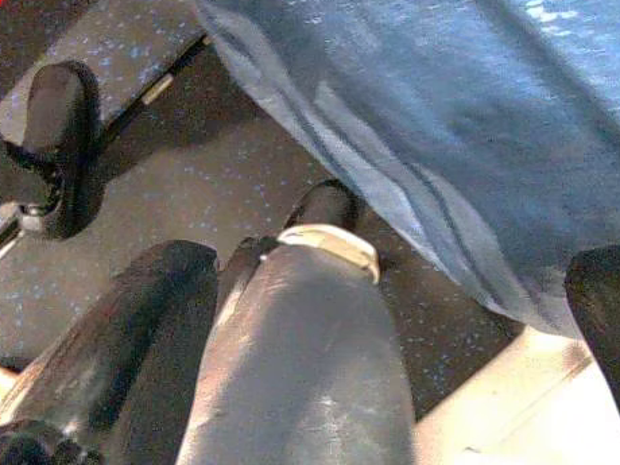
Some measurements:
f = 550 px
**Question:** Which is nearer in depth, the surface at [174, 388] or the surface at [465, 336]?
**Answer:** surface at [174, 388]

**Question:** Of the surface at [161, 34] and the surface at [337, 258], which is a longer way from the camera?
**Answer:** surface at [161, 34]

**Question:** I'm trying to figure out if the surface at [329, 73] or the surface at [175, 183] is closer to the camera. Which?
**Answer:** surface at [329, 73]

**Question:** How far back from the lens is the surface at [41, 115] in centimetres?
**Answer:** 57.1

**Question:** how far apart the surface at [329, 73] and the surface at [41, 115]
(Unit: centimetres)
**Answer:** 47.9

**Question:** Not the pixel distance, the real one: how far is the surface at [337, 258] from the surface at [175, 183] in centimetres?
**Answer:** 39.3

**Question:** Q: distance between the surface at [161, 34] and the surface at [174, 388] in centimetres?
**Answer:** 56.0

